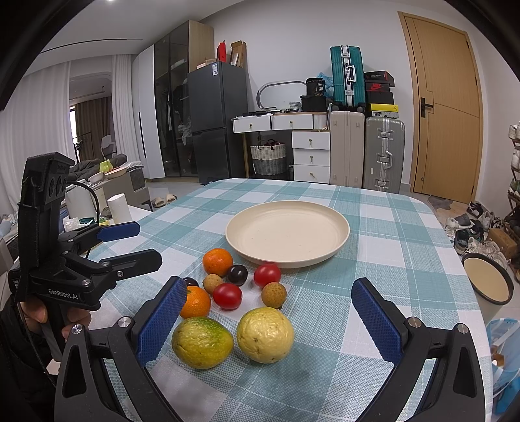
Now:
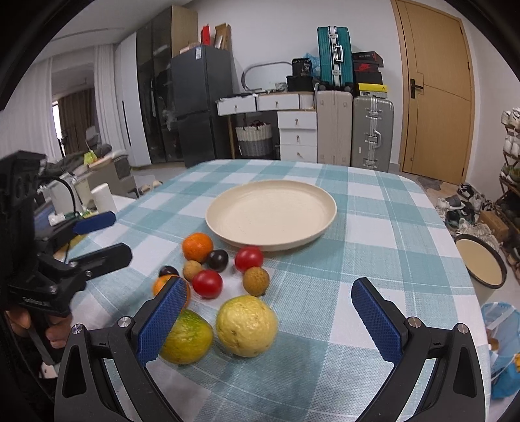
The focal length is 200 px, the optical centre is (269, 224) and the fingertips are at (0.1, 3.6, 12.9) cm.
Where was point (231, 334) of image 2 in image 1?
[252, 341]
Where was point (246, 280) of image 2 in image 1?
[264, 294]
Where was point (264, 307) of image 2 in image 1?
[283, 318]
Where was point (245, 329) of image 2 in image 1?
[266, 336]
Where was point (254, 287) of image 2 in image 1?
[273, 301]
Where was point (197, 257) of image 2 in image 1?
[218, 271]
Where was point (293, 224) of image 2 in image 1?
[308, 243]
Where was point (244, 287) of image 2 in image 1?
[262, 300]
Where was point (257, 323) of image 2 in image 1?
[277, 332]
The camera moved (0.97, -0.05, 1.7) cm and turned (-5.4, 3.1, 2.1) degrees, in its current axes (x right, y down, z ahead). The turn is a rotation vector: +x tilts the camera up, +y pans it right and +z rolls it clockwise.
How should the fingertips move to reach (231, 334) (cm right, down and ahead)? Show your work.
In image 1: (252, 341)
Lens distortion: too large to triangulate
Depth by eye ≈ 12.4 cm
Right of the camera ≈ -2.7 cm
Down from the camera ≈ 7.8 cm
From the fingertips = (right, down, depth) - fingertips = (-2.7, 7.8, 12.4) - (0.1, 3.6, 12.9) = (-2.8, 4.2, -0.5) cm
Is that point where the fingertips would close? no
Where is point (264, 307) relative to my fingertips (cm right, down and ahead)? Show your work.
In image 1: (283, 318)
Lens distortion: too large to triangulate
Depth by eye ≈ 14.5 cm
Right of the camera ≈ -0.4 cm
Down from the camera ≈ 6.5 cm
From the fingertips = (right, down, depth) - fingertips = (-0.4, 6.5, 14.5) - (0.1, 3.6, 12.9) = (-0.5, 2.9, 1.6) cm
Is that point where the fingertips would close? no
